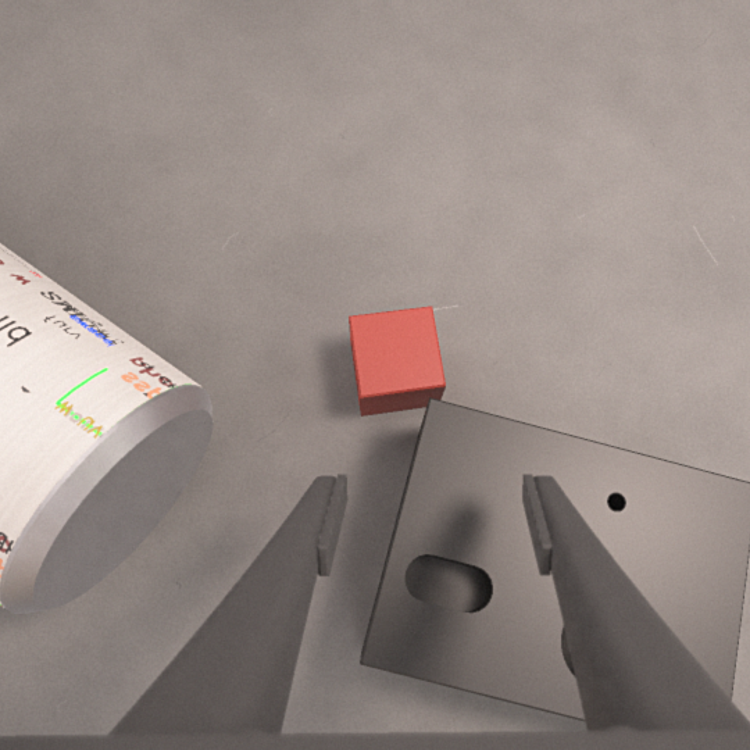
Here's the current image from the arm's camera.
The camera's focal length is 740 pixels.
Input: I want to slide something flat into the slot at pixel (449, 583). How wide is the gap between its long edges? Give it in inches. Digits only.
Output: 0.4
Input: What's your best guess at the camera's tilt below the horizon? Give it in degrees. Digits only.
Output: 74
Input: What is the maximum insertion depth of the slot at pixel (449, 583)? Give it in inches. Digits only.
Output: 0.4
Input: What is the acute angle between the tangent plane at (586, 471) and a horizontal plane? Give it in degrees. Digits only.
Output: 0
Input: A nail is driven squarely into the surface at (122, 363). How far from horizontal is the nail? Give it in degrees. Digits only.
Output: 39
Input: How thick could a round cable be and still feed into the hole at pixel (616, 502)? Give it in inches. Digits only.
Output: 0.2
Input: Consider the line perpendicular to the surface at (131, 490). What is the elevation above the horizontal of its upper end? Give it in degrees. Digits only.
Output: 0
